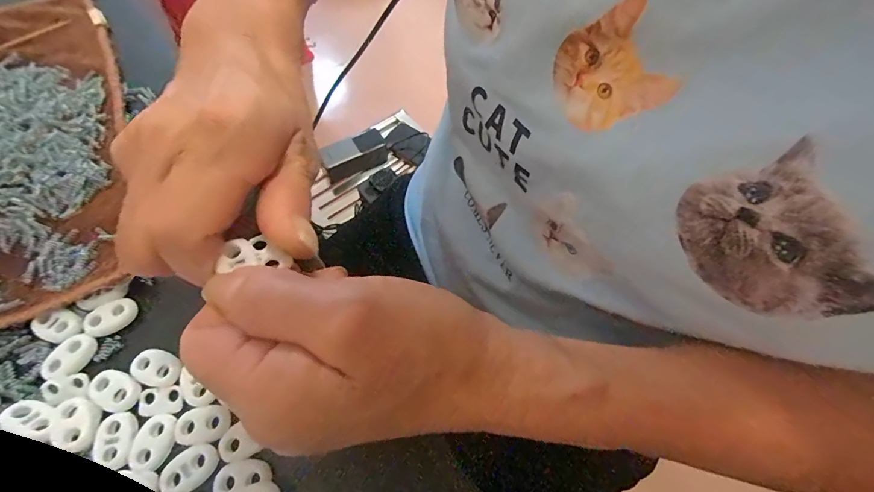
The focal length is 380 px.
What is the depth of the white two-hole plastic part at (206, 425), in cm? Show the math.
Edges: (174, 429), (231, 421)
Physical span ~ 2.5 cm
Apparent span = sqrt((231 - 174)**2 + (429 - 421)**2) = 58 px
Distance = focal length * physical span / apparent span = 380 * 2.5 / 58 = 16.4 cm
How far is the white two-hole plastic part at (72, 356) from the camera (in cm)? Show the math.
Edges: (43, 378), (94, 338)
Physical span ~ 3.0 cm
Apparent span = sqrt((94 - 43)**2 + (378 - 338)**2) = 65 px
Distance = focal length * physical span / apparent span = 380 * 3.0 / 65 = 17.5 cm
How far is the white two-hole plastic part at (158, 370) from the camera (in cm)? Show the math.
Edges: (129, 368), (181, 368)
Physical span ~ 2.4 cm
Apparent span = 181 - 129 = 52 px
Distance = focal length * physical span / apparent span = 380 * 2.4 / 52 = 17.5 cm
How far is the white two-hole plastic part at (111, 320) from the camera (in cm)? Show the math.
Edges: (84, 330), (137, 305)
Physical span ~ 2.9 cm
Apparent span = sqrt((137 - 84)**2 + (330 - 305)**2) = 59 px
Distance = focal length * physical span / apparent span = 380 * 2.9 / 59 = 18.7 cm
